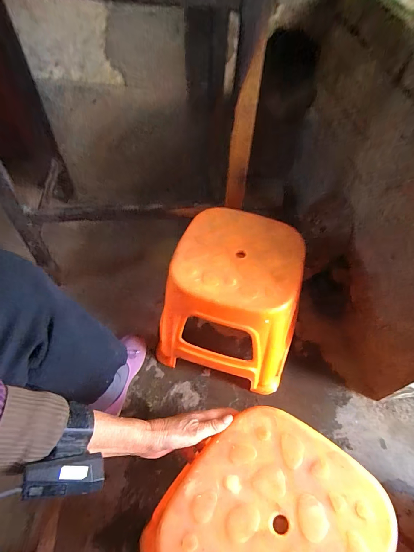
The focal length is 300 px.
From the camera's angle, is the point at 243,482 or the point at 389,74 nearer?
the point at 243,482

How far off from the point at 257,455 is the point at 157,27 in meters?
0.920

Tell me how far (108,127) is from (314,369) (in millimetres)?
933

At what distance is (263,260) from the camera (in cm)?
60.0

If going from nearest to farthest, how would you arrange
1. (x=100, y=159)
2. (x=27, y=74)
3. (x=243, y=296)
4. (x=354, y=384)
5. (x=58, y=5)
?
(x=243, y=296)
(x=354, y=384)
(x=58, y=5)
(x=27, y=74)
(x=100, y=159)

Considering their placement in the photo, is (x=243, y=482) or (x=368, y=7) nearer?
(x=243, y=482)

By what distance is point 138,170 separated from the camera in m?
1.145

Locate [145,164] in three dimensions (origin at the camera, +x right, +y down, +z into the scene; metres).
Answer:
(-0.196, -0.352, 1.136)

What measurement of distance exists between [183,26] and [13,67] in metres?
0.473

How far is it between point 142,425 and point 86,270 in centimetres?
69.9

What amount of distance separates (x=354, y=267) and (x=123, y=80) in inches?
31.25

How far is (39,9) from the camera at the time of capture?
0.807m

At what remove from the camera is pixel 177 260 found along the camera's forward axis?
587 millimetres

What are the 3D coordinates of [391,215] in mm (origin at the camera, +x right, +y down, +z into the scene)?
(392, -114, 629)

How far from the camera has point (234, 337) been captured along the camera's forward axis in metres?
0.797

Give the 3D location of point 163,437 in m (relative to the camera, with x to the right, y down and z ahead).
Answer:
(-0.052, 0.207, 0.352)

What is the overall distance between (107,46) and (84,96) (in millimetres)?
148

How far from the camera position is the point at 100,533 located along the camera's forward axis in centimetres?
52.0

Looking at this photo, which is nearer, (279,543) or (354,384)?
(279,543)

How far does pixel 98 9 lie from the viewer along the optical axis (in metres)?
0.800

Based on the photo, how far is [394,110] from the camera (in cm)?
64.4

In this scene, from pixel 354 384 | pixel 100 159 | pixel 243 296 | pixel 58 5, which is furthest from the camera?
pixel 100 159

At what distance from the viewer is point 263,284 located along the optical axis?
55.7cm
